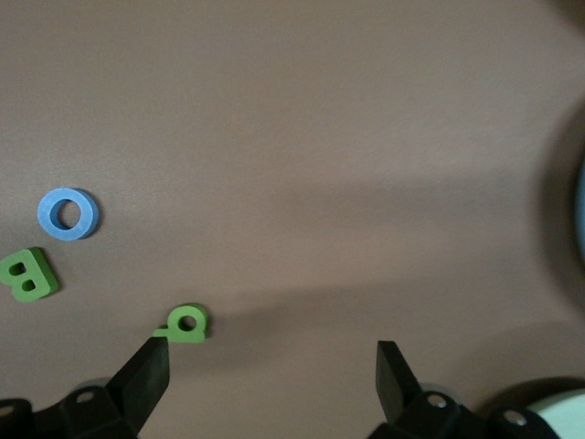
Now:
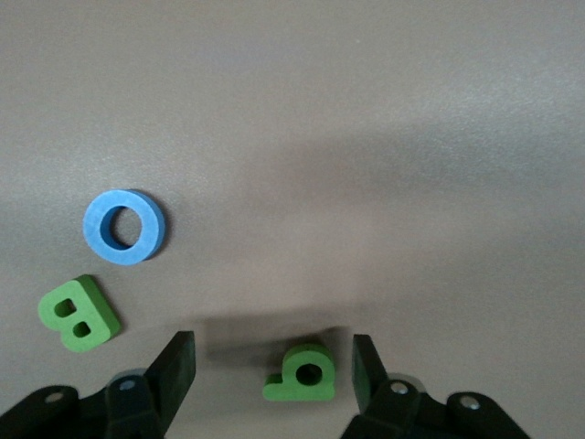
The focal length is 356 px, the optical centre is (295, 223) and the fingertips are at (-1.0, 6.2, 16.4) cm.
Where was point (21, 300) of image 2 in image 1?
out of view
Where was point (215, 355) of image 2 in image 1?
[126, 308]
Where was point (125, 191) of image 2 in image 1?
[71, 189]
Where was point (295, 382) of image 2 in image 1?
[176, 328]
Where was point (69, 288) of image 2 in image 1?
[22, 255]
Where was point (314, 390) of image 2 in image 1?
[189, 335]
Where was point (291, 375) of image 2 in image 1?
[174, 323]
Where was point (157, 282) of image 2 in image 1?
[89, 255]
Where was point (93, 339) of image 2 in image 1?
[36, 293]
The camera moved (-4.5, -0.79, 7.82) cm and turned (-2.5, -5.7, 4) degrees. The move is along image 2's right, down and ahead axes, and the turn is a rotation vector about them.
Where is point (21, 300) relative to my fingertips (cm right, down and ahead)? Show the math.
Same point in image 1: out of view, so can't triangulate
Depth by eye ≈ 16.2 cm
Right of the camera ≈ -12.6 cm
Down from the camera ≈ 3.6 cm
Offset = (right, down, depth) − fingertips = (-12.6, 3.6, 16.2) − (-1.0, 6.2, 16.4) = (-11.6, -2.6, -0.2) cm
Between the fingers? no
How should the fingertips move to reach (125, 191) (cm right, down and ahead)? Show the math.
Same point in image 1: (71, 189)
Lens distortion: small, but there's too little parallax to triangulate reliably
Depth by eye ≈ 14.7 cm
Right of the camera = (x − centre x) × depth / focal length = (125 − 295) × 14.7 / 356 = -7.0 cm
Down from the camera = (y − centre y) × depth / focal length = (191 − 223) × 14.7 / 356 = -1.3 cm
Offset = (right, down, depth) − fingertips = (-7.0, -1.3, 14.7) − (-1.0, 6.2, 16.4) = (-6.0, -7.5, -1.7) cm
Between the fingers? no
